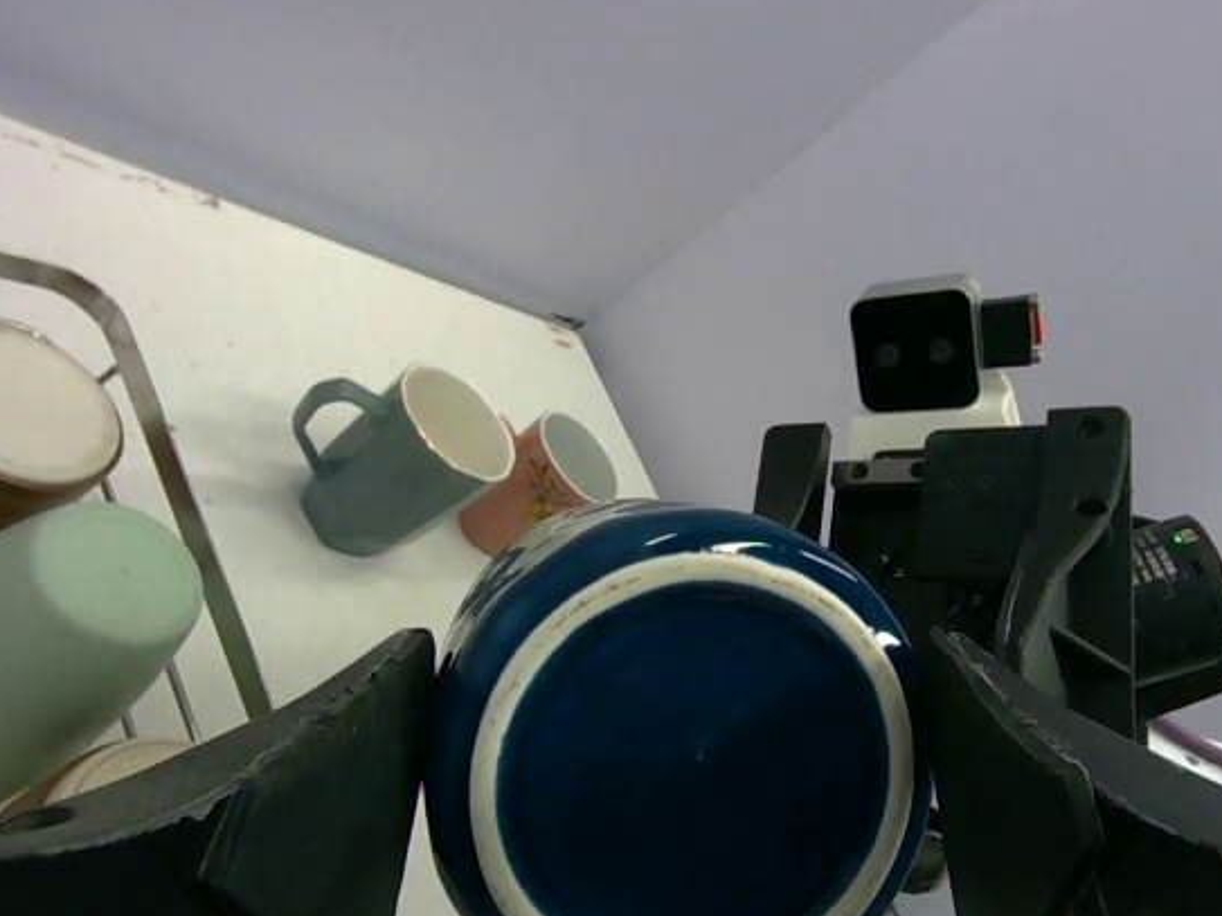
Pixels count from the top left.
[request] If a function returns true when its first argument is nearer the camera, does `check(the paler blue-grey mug near (426,444), the navy mug near (676,786))` return true?
[reply] no
[request] If the navy mug near (676,786) and the paler blue-grey mug near (426,444) swapped places, would the navy mug near (676,786) end up closer to the camera than it is now?
[reply] no
[request] Claim one: the navy mug near (676,786) sits left of the paler blue-grey mug near (426,444). Claim two: the navy mug near (676,786) sits right of the paler blue-grey mug near (426,444). Which claim is false, the first claim or the second claim?
[reply] the first claim
[request] Looking from the camera, where would a wedge on the paler blue-grey mug near (426,444) stop it from drifting sideways into the navy mug near (676,786), right or left?
[reply] right
